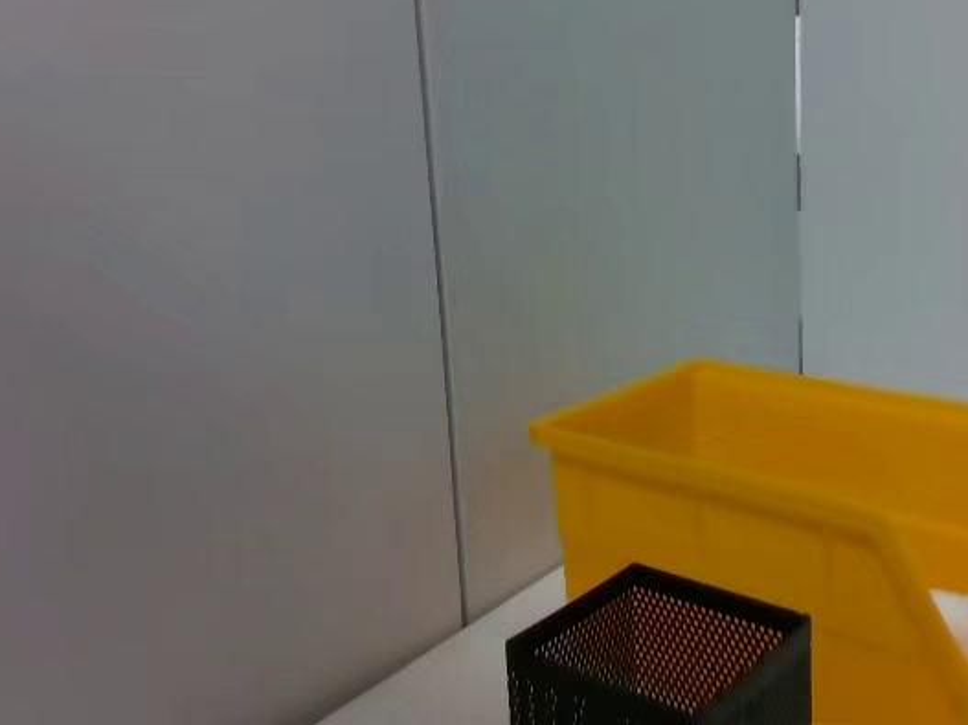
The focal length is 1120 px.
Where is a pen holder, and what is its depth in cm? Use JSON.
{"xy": [660, 652], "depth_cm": 40.6}
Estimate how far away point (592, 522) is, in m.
0.529
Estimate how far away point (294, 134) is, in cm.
48.3
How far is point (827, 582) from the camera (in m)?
0.446
